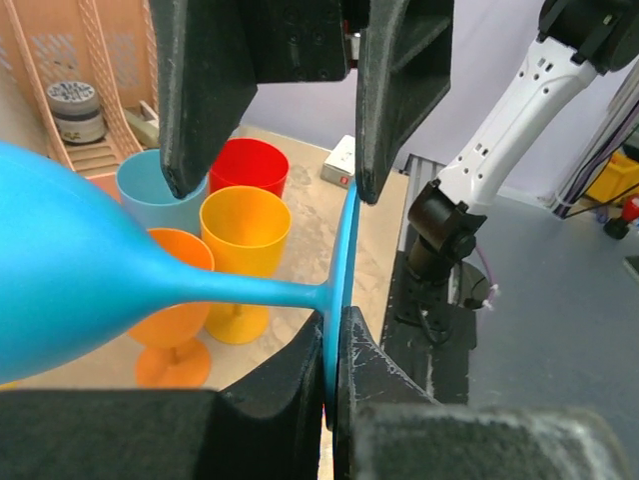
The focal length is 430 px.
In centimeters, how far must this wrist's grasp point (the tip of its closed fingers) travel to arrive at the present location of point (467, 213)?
38.1

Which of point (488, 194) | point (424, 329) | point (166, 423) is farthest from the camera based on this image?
point (424, 329)

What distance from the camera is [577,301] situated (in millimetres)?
622

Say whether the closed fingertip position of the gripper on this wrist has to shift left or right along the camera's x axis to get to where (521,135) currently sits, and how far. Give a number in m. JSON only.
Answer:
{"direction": "right", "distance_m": 0.210}

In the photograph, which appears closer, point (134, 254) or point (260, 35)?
point (134, 254)

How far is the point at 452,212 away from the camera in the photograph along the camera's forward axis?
0.494 m

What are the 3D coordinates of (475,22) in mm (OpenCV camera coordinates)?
(238, -331, 632)

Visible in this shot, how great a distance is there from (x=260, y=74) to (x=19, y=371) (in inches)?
5.22

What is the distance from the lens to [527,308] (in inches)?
23.48

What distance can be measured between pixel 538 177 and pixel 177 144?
0.804 m

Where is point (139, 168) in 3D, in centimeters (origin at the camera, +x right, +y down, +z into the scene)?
(-17.6, -7.0, 44.2)

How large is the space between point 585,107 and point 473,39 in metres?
0.223

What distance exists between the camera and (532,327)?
0.574m

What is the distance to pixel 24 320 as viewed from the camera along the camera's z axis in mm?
118

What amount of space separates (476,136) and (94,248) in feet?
1.469

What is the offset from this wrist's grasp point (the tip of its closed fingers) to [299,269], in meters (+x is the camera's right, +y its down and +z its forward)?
(-0.034, 0.014, 0.442)

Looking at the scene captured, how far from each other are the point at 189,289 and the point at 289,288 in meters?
0.030

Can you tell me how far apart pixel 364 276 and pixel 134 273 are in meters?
0.489

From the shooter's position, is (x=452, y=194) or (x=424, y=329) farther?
(x=424, y=329)

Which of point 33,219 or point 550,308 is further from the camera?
point 550,308

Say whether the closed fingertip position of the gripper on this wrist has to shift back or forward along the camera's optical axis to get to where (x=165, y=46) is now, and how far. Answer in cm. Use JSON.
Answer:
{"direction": "back", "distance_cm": 2.2}

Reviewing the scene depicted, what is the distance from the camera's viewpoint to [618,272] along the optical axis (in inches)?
27.09

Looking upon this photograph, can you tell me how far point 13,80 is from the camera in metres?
0.607

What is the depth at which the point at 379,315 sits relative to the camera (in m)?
0.558

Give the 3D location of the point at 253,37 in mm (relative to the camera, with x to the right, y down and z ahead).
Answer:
(-26, -79, 171)

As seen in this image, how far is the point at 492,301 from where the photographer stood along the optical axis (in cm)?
59.6

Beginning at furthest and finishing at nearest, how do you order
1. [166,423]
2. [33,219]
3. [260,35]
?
[260,35] > [33,219] > [166,423]
